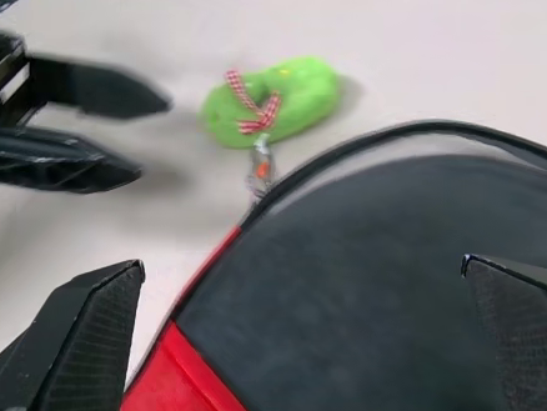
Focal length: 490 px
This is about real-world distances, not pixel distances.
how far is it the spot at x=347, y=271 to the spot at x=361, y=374 4.3 cm
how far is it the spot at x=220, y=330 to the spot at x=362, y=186 9.0 cm
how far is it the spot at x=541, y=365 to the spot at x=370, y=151 17.2 cm
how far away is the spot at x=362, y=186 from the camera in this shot 22.6 cm
